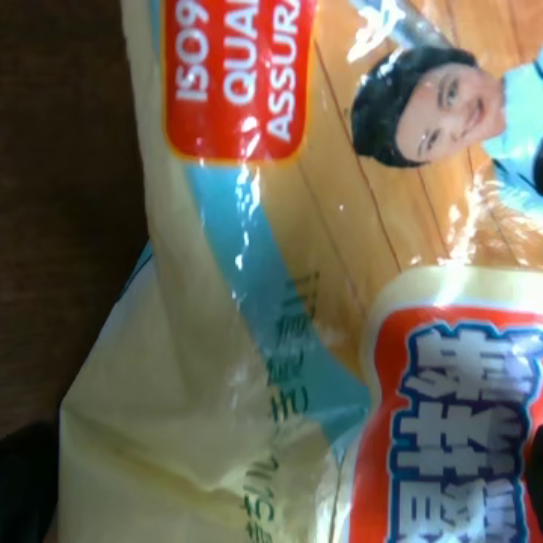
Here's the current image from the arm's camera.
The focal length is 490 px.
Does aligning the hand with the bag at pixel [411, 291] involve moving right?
Yes.
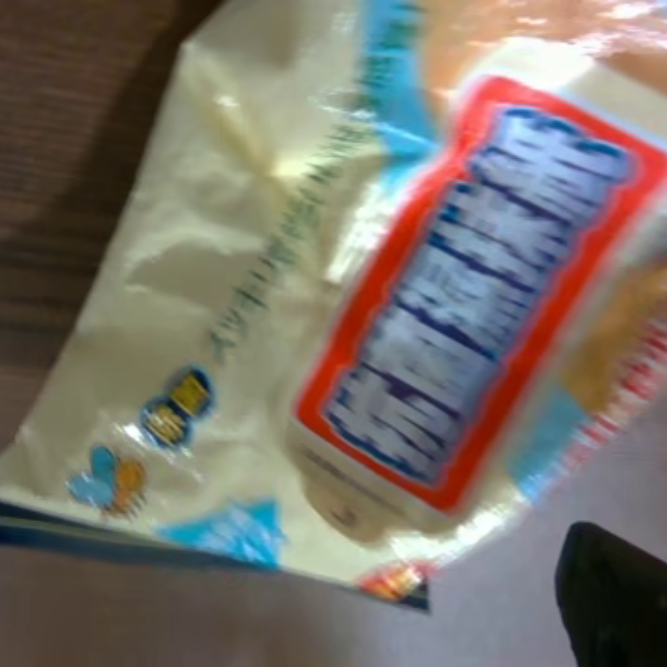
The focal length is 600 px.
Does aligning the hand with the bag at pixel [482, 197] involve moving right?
Yes.
